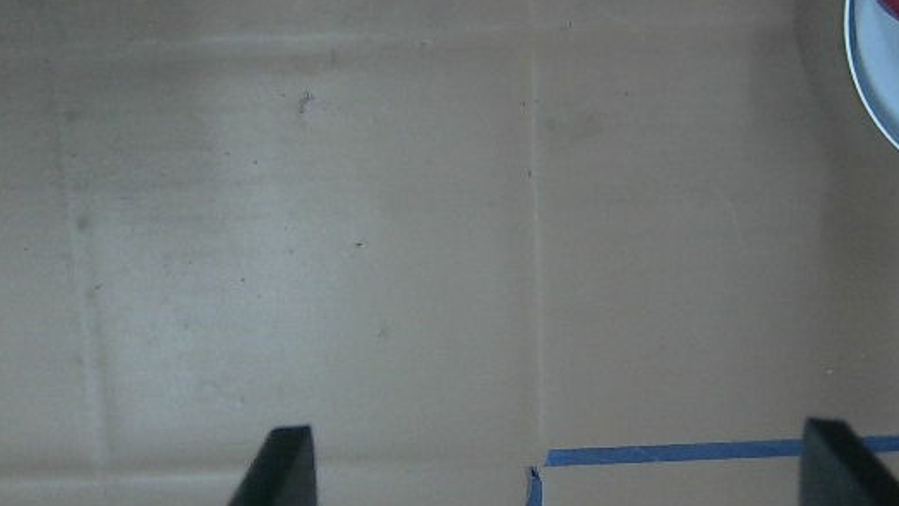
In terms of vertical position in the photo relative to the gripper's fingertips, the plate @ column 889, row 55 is further up.
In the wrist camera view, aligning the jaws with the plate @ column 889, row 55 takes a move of 0.192 meters right and 0.086 meters up.
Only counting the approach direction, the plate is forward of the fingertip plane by 0.258 meters.
